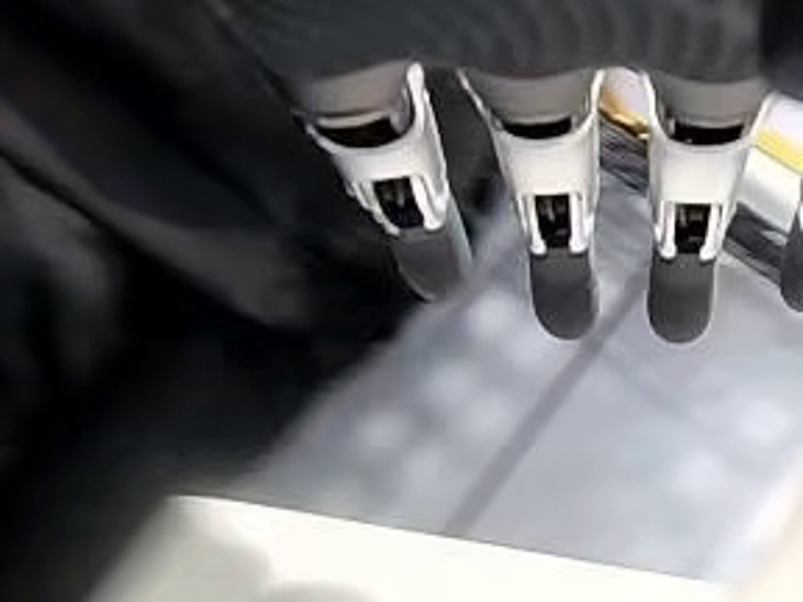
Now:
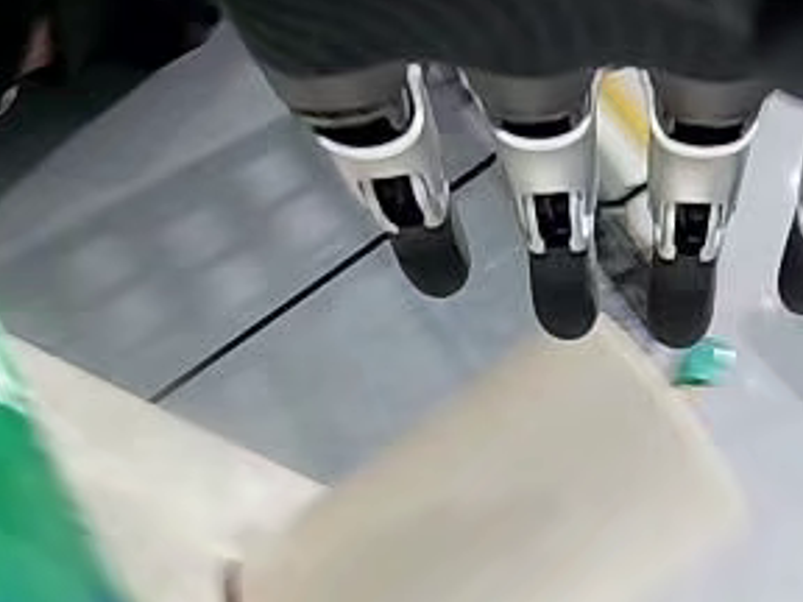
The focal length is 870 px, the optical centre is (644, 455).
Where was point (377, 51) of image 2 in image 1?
on the gripper
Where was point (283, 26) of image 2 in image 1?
on the gripper
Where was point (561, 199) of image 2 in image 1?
on the gripper
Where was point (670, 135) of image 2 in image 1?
on the gripper
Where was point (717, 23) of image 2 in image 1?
on the gripper
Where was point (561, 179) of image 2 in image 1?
on the gripper
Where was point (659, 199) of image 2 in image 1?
on the gripper
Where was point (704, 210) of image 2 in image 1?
on the gripper
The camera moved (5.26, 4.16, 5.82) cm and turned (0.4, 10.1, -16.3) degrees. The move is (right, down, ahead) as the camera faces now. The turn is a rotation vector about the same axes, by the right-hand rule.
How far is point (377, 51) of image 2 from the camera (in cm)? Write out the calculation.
Same point in image 1: it moves with the camera, so can't triangulate
Depth ≈ 8.9 cm
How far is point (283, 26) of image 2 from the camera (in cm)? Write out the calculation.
Same point in image 1: it moves with the camera, so can't triangulate
Depth ≈ 8.6 cm
